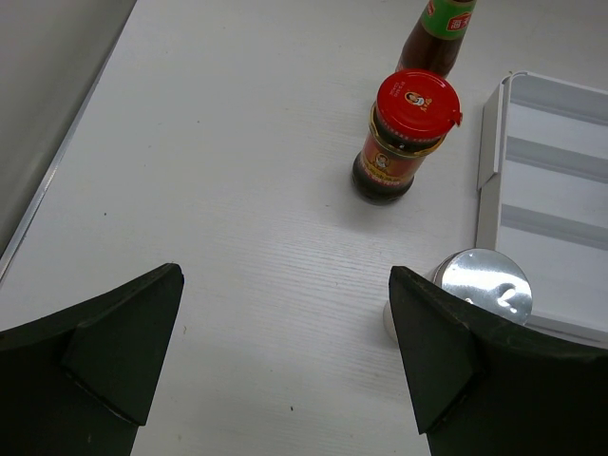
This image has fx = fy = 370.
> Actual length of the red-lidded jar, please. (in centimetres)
13.6cm
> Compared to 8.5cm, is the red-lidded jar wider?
no
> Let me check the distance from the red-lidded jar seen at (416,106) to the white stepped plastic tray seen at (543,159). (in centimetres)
23.5cm
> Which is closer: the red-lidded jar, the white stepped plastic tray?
the red-lidded jar
